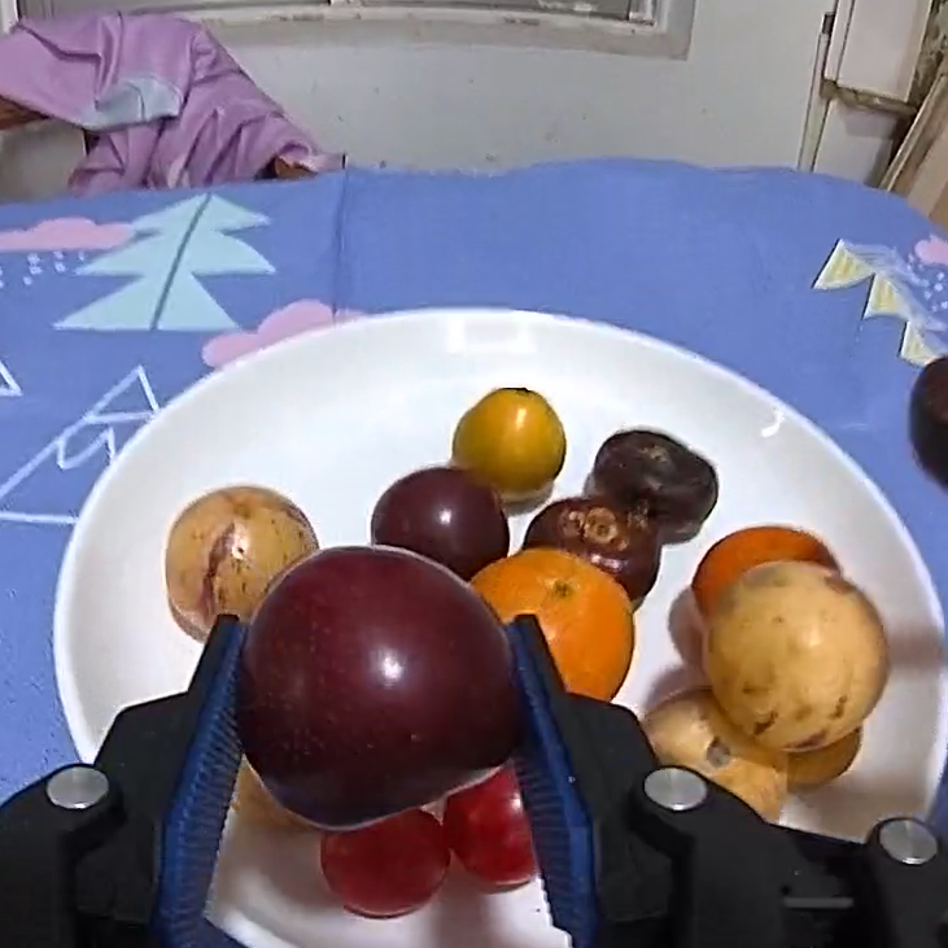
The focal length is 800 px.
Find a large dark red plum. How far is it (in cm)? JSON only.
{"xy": [374, 702], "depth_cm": 9.4}
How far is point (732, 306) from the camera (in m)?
0.394
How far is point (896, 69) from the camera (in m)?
1.175
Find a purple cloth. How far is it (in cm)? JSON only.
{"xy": [173, 110], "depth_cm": 88.6}
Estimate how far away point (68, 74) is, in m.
0.897
